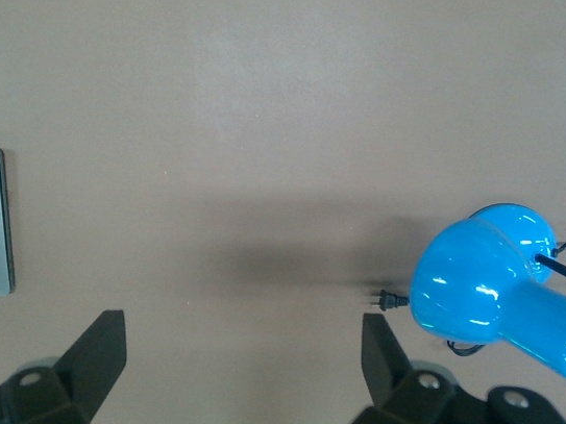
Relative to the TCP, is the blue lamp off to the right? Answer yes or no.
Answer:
yes
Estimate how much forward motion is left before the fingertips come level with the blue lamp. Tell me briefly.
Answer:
151 millimeters ahead.
